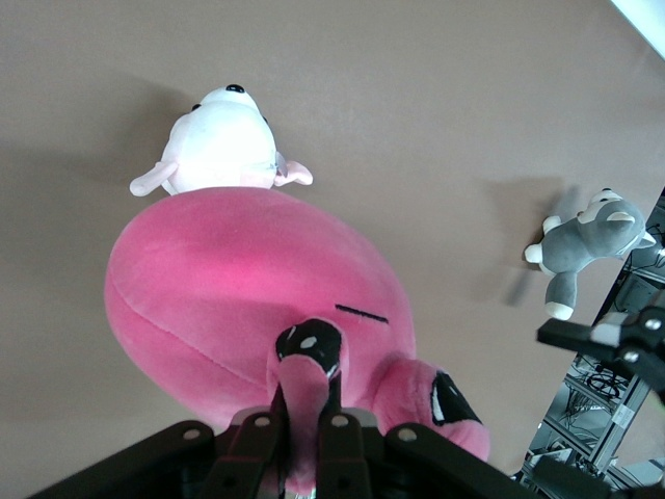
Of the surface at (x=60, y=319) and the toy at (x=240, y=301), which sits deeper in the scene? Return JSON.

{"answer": "surface at (x=60, y=319)"}

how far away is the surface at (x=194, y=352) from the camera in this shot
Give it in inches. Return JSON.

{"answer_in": 6.7}

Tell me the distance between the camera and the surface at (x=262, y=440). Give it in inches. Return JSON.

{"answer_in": 4.3}

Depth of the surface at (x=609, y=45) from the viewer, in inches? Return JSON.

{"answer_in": 29.4}

